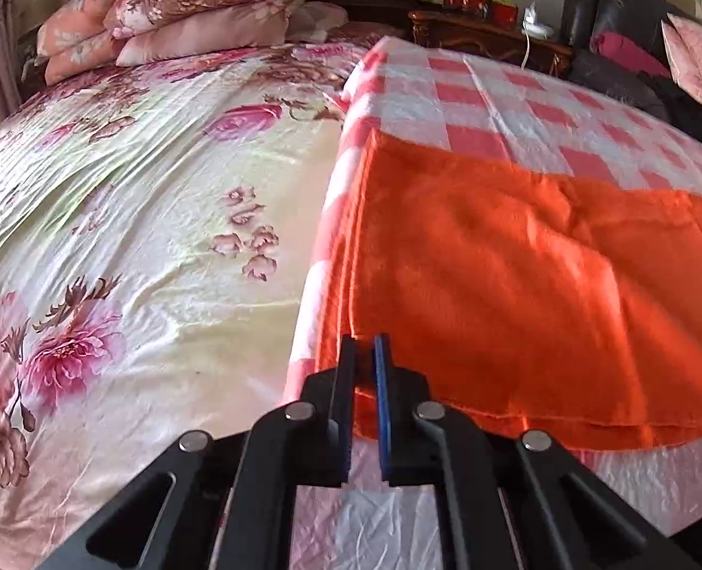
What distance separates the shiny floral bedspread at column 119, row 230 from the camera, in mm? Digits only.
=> 362
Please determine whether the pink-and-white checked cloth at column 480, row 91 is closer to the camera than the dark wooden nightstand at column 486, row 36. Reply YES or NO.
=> YES.
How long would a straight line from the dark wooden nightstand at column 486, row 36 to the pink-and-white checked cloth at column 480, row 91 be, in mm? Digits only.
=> 778
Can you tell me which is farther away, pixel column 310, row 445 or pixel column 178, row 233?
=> pixel column 178, row 233
